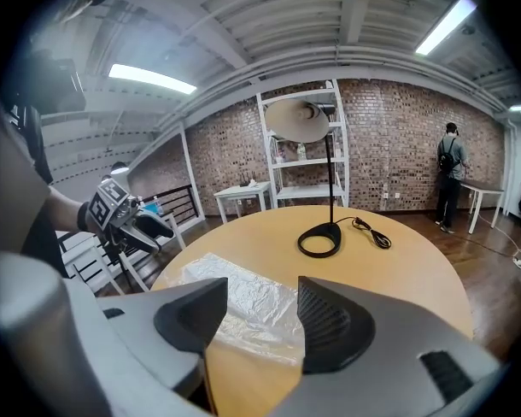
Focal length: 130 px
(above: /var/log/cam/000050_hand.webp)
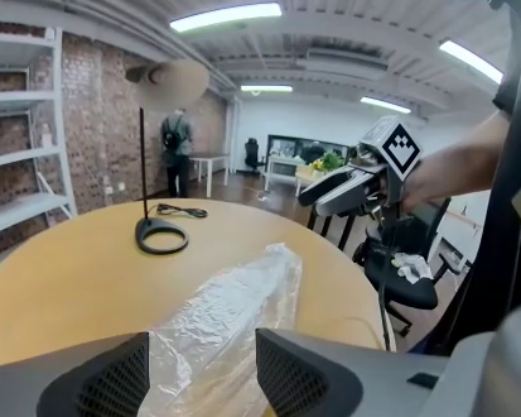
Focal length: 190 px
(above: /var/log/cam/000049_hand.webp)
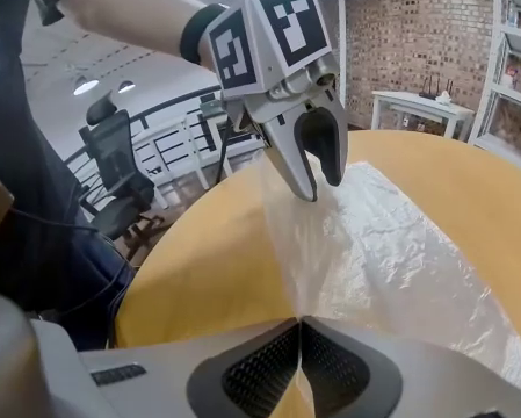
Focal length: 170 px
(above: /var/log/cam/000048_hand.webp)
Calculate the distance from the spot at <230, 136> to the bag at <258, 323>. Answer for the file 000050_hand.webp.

2.76 meters

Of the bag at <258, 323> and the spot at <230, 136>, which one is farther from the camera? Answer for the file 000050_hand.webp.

The spot at <230, 136>

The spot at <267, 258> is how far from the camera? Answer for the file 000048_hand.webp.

0.17 meters

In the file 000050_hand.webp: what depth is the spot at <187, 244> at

2.09 meters

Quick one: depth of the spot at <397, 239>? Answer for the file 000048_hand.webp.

0.14 meters

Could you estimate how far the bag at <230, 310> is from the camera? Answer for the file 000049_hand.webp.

0.31 meters

